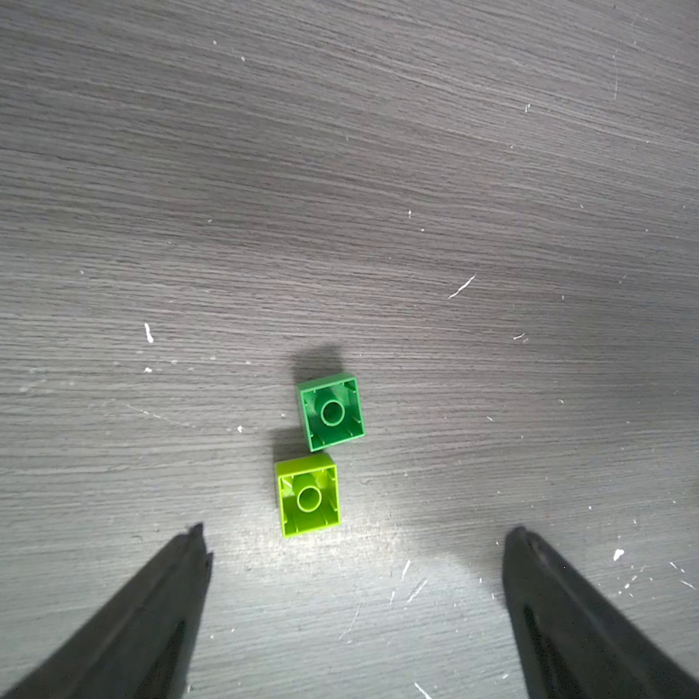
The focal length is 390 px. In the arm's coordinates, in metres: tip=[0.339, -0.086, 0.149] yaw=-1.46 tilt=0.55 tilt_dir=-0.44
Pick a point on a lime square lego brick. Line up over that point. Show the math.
Lime square lego brick: pixel (304, 476)
Spot straight below the gripper: (275, 430)
Error right in the image: about 0.014 m
Error up in the image: about -0.022 m
Image right, in the arm's axes = (cos(yaw), sin(yaw)) = (cos(-1.46), sin(-1.46)) = (0.111, -0.994)
Image up, in the arm's axes = (-sin(yaw), cos(yaw)) = (0.994, 0.111)
Move = error right * image right + error up * image up = 0.014 * (0.111, -0.994) + (-0.022) * (0.994, 0.111) = (-0.020, -0.016) m
New position = tip + move = (0.339, -0.086) + (-0.020, -0.016) = (0.319, -0.102) m
Distance to move = sqrt((-0.020)^2 + (-0.016)^2) = 0.026 m
Already lined up (within 0.02 m)? 0.026 >= 0.02, so no
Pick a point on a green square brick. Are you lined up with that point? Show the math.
Green square brick: pixel (328, 396)
Spot straight below the gripper: (275, 430)
Error right in the image: about 0.025 m
Error up in the image: about 0.019 m
Image right, in the arm's axes = (cos(yaw), sin(yaw)) = (cos(-1.46), sin(-1.46)) = (0.111, -0.994)
Image up, in the arm's axes = (-sin(yaw), cos(yaw)) = (0.994, 0.111)
Move = error right * image right + error up * image up = 0.025 * (0.111, -0.994) + 0.019 * (0.994, 0.111) = (0.022, -0.023) m
New position = tip + move = (0.339, -0.086) + (0.022, -0.023) = (0.361, -0.109) m
Distance to move = sqrt(0.022^2 + (-0.023)^2) = 0.032 m
Lined up (within 0.02 m)? 0.032 >= 0.02, so no
